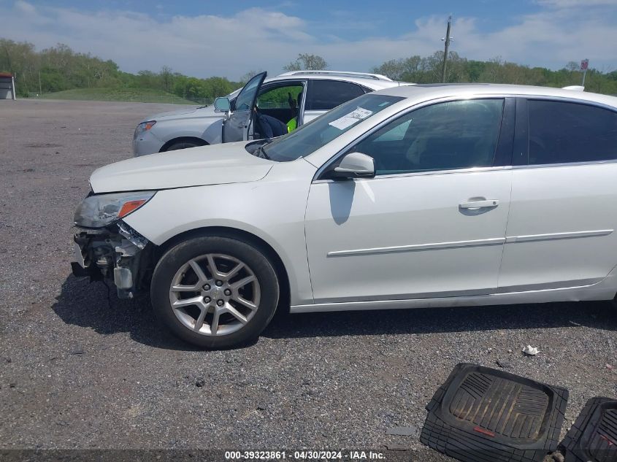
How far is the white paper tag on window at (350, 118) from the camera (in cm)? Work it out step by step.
Endpoints: (328, 123), (372, 112)
Physical size ≈ 33.9 cm
Apparent size = √((372 - 328)² + (123 - 112)²) = 45 px
Focal length ≈ 560 px
Distance from the camera = focal length · physical size / apparent size = 560 · 33.9 / 45 = 421.9 cm
